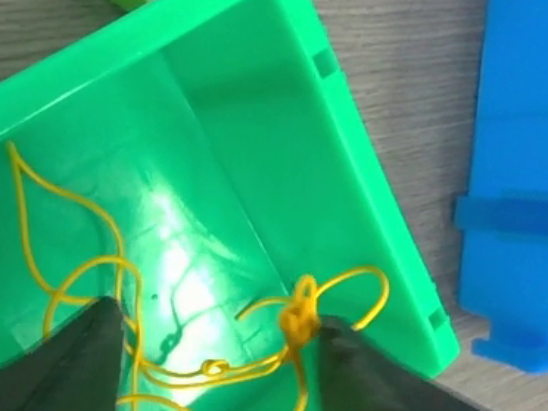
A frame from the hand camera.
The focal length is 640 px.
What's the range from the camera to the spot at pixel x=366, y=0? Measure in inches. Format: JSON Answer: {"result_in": 11.2}
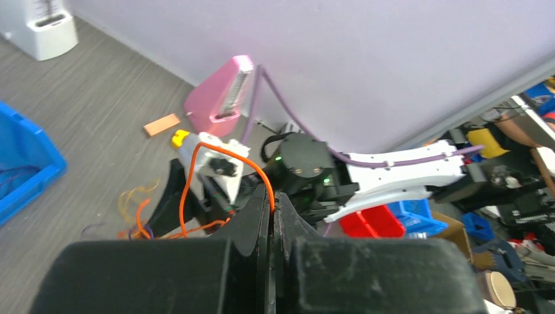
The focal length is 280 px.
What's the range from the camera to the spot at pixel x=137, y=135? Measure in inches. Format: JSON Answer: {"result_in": 22.3}
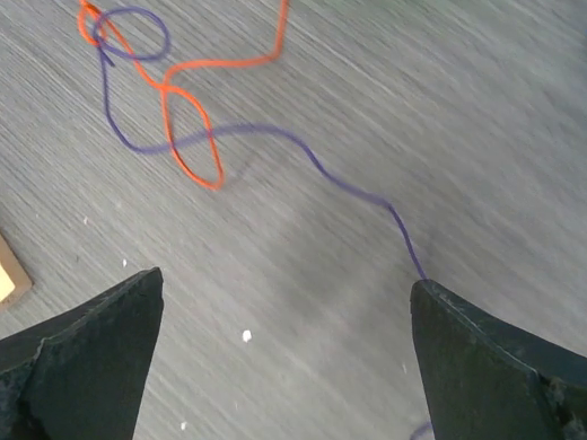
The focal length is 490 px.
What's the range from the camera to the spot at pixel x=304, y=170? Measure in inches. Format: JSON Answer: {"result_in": 9.9}
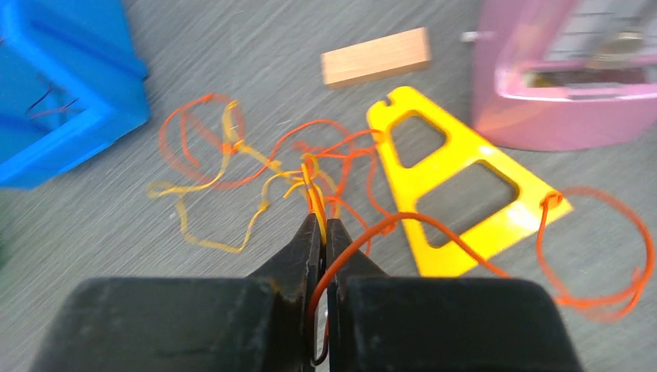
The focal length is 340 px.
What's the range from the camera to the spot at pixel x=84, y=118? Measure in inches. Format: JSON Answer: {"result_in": 10.3}
